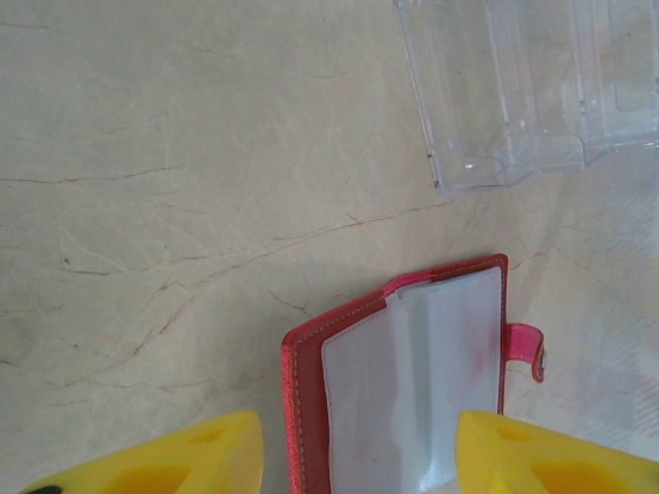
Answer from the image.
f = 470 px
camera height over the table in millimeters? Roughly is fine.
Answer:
131 mm
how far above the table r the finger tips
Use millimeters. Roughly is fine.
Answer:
67 mm
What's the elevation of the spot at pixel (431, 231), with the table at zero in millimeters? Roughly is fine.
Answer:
0 mm
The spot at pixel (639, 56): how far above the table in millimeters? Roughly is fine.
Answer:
63 mm
